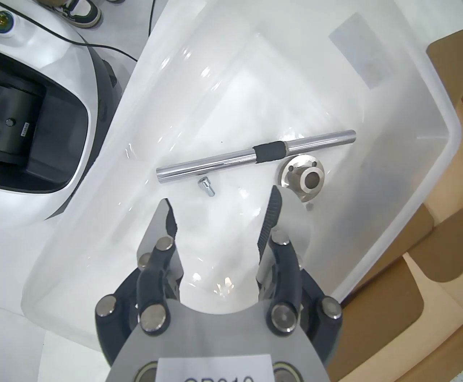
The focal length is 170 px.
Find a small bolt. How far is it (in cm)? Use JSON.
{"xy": [205, 187], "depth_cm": 19.9}
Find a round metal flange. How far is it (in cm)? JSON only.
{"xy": [304, 177], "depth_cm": 18.5}
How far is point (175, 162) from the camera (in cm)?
18.9
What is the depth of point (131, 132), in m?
0.173
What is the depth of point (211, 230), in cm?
21.6
